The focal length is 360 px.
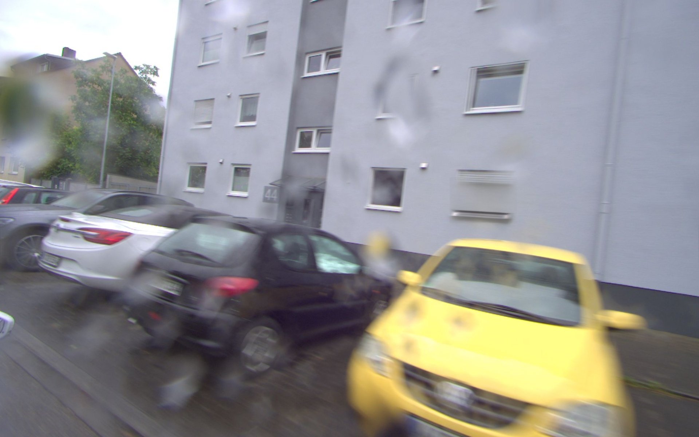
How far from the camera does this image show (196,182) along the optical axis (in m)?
16.4

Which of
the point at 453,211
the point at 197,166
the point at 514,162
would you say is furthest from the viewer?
the point at 197,166

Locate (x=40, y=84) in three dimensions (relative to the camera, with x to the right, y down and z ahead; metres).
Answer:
(-22.99, -10.23, 26.56)

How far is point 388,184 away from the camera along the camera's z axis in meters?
14.5

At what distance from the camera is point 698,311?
721 cm

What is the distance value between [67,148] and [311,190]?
55.4ft

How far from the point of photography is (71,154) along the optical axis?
25.0m

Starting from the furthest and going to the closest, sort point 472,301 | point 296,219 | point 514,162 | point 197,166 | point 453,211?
point 197,166
point 296,219
point 453,211
point 514,162
point 472,301

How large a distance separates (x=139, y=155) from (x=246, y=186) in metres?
10.6

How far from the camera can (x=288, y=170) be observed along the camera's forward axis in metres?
13.5

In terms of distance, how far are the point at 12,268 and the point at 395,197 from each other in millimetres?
11227

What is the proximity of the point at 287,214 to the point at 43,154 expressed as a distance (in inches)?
863

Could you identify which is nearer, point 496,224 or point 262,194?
point 496,224

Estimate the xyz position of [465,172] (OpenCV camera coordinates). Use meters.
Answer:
(3.13, -1.46, 9.83)

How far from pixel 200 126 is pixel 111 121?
619 centimetres

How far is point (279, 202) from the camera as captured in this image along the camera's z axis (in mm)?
13350

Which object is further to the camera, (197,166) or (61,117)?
(61,117)

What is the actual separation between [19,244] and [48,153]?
24231 mm

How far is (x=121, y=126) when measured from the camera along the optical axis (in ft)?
67.1

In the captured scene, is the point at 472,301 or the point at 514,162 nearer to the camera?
the point at 472,301

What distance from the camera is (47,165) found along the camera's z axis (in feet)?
79.4

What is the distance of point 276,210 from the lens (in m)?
13.3

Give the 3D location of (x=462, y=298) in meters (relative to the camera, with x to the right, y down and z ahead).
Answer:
(1.21, 0.73, 3.89)
